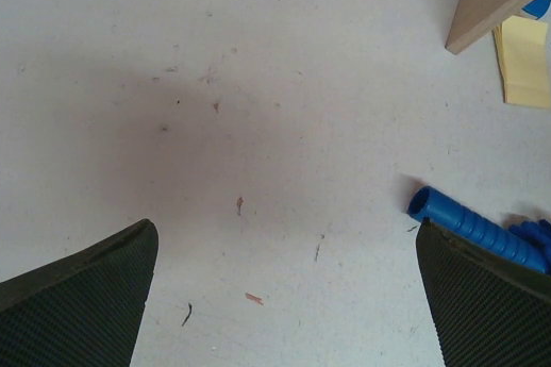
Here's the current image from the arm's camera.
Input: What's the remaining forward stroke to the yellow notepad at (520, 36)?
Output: 0.231 metres.
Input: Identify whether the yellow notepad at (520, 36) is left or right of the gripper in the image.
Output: Right.
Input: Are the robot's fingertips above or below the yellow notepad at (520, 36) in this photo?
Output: Below.
